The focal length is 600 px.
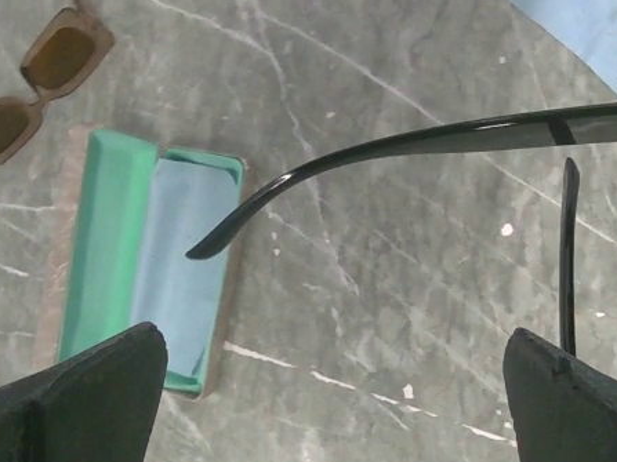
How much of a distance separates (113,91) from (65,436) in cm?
38.6

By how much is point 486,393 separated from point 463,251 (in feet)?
0.28

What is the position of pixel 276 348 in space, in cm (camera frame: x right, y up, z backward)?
(-2.0, -7.7, -38.8)

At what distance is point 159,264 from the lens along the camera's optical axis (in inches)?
15.99

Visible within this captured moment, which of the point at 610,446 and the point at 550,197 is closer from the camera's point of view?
the point at 610,446

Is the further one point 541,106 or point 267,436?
point 267,436

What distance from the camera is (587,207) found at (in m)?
0.32

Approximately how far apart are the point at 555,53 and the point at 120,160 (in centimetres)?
26.3

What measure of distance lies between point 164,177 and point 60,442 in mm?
316

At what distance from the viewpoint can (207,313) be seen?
403 mm

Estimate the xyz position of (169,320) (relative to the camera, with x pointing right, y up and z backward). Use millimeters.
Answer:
(-93, -61, -407)

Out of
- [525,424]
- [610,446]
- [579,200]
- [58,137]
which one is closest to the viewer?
[610,446]

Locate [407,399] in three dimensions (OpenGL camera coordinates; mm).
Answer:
(60, -102, -352)

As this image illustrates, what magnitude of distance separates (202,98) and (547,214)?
0.24 meters

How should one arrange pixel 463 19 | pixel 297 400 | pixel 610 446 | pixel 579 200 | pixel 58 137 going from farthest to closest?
pixel 58 137 → pixel 297 400 → pixel 463 19 → pixel 579 200 → pixel 610 446

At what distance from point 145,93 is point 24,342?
21.4 cm

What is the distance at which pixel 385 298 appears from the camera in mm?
361

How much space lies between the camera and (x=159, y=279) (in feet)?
1.33

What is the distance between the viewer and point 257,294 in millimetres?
395

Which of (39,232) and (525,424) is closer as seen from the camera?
(525,424)

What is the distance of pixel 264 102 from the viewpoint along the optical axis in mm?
400

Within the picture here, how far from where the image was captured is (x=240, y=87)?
16.04 inches

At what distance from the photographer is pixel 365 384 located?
1.191 ft
